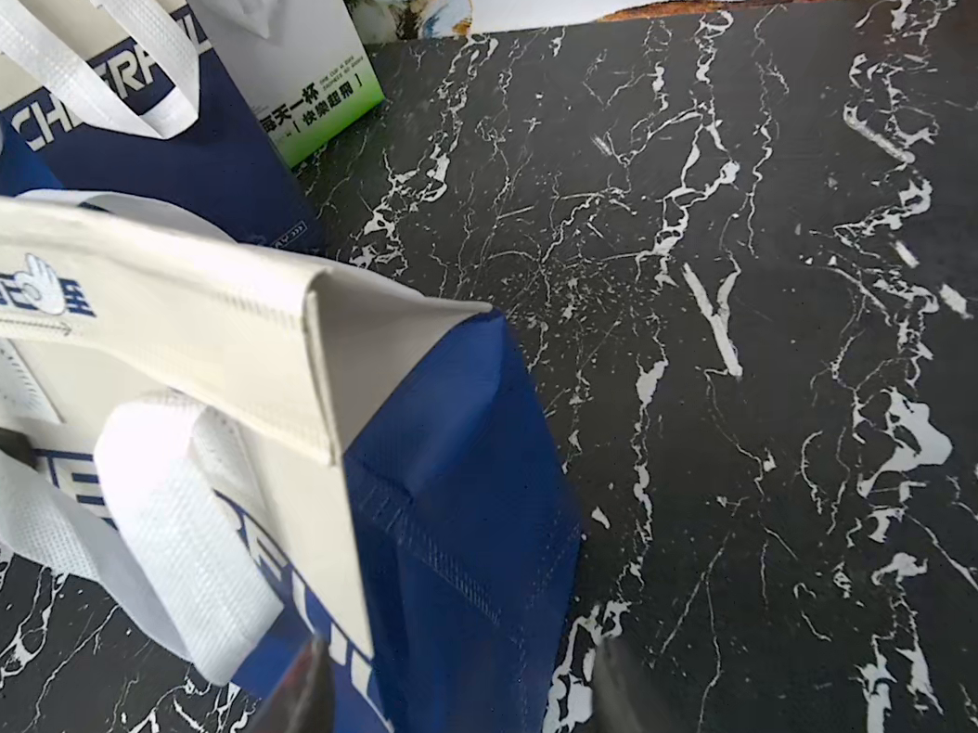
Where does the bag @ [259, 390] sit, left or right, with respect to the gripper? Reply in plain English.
Relative to my fingers, the bag @ [259, 390] is on my left.

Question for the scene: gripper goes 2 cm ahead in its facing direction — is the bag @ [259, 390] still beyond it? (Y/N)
Y.

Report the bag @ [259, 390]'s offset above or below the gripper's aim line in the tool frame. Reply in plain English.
The up/down move of the end effector in its own frame that lines it up with the bag @ [259, 390] is 2.4 cm up.

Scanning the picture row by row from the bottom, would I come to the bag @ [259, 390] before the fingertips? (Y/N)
N.

